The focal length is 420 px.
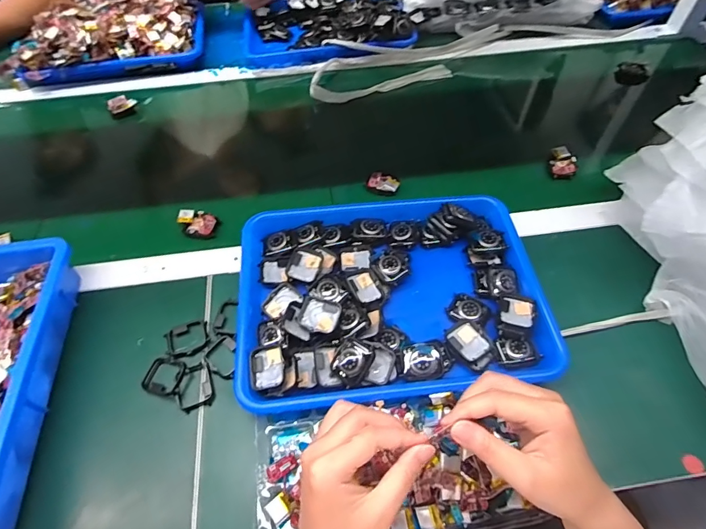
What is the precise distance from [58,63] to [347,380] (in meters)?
0.769

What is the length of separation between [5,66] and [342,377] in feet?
2.768

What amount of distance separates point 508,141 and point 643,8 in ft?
3.617

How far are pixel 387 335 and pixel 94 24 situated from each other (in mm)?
778

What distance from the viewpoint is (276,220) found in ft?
1.679

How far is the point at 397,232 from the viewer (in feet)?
1.680

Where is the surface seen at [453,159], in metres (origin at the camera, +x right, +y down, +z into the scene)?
(0.448, -0.468, 1.875)

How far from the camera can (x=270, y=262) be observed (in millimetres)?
497

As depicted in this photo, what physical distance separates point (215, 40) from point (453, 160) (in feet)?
4.092

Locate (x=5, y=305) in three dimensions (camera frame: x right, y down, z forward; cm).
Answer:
(-38.2, 4.5, 46.2)

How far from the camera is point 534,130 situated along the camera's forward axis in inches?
62.77

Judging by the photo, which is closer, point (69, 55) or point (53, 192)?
point (69, 55)

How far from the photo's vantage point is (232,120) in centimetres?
152.5

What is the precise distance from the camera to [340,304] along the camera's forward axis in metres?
0.452

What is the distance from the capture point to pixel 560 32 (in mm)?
766

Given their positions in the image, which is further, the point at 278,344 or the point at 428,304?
the point at 428,304

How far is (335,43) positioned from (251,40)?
0.175 m

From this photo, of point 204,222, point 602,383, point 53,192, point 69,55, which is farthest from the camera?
point 53,192

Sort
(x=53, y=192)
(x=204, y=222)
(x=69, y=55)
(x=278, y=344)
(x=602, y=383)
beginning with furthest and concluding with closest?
1. (x=53, y=192)
2. (x=69, y=55)
3. (x=204, y=222)
4. (x=602, y=383)
5. (x=278, y=344)

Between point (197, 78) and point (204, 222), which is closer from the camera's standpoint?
point (204, 222)

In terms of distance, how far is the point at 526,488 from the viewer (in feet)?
0.919

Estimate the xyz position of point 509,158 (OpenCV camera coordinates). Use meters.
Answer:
(0.696, -0.475, 1.874)

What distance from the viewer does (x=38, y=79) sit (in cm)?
73.7
